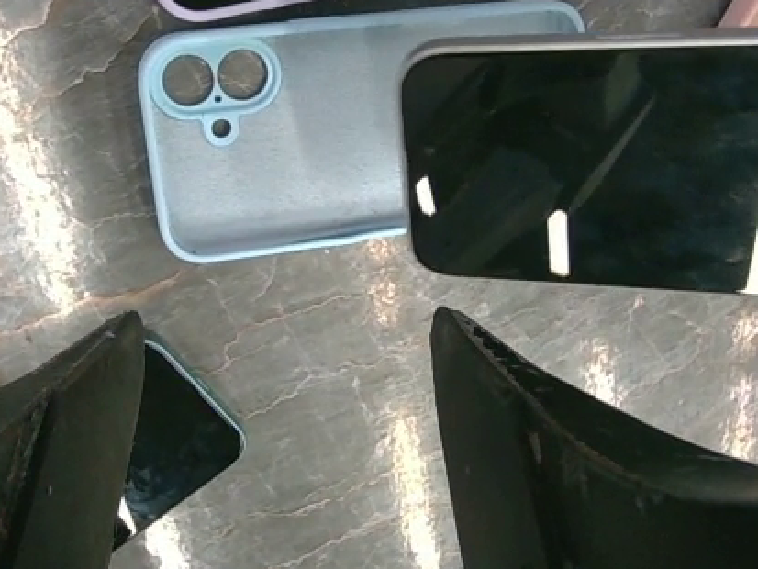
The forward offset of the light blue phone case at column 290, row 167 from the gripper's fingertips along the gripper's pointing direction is 3.9 in.
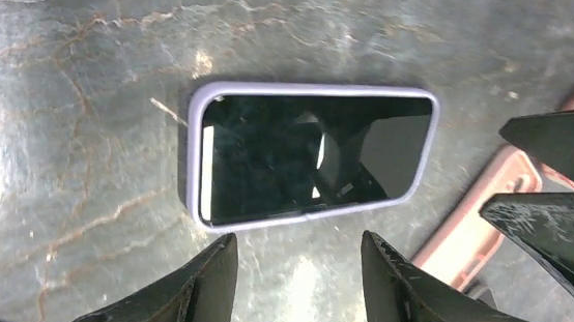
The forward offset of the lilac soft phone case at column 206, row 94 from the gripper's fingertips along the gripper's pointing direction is 2.5 in.
